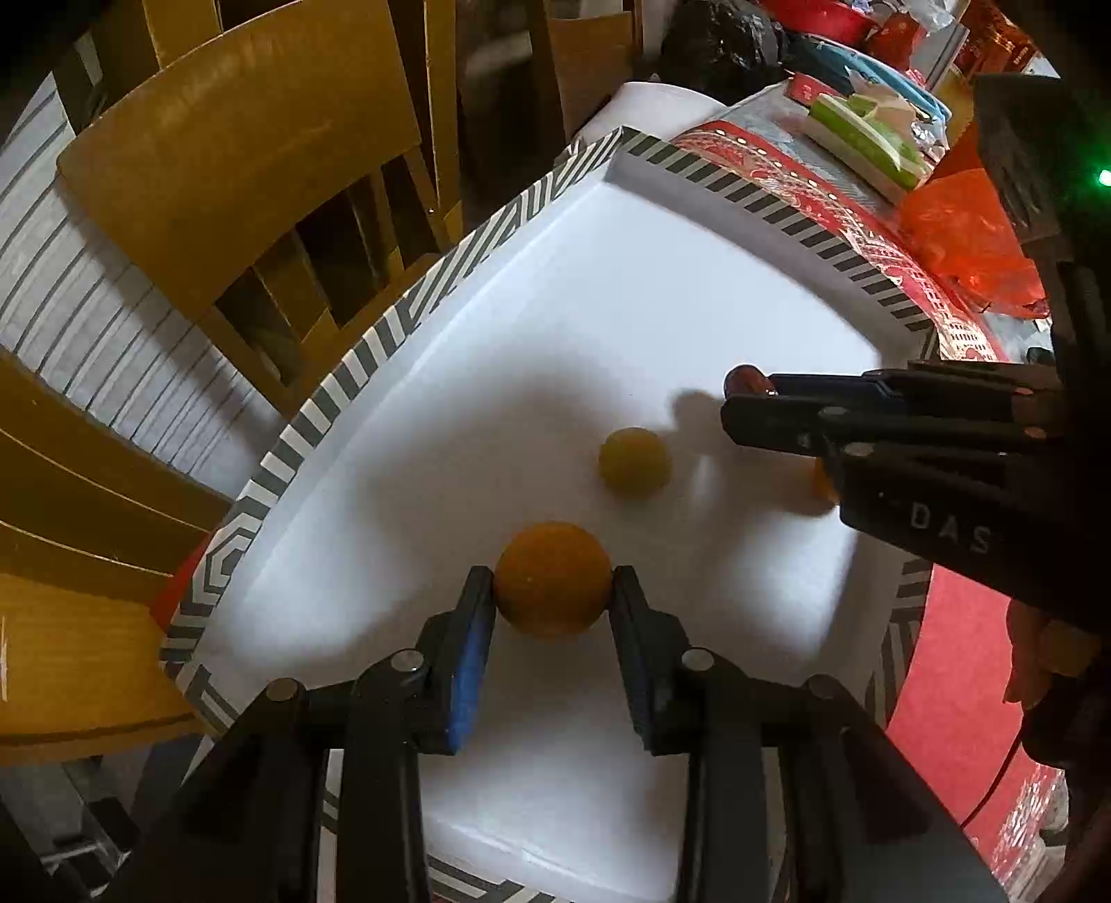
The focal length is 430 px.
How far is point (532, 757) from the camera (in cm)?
11.7
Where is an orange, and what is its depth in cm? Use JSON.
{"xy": [553, 578], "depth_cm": 10.5}
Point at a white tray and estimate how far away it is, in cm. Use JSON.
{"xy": [642, 271], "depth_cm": 19.0}
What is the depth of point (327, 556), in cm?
13.2
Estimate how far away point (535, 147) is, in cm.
60.5
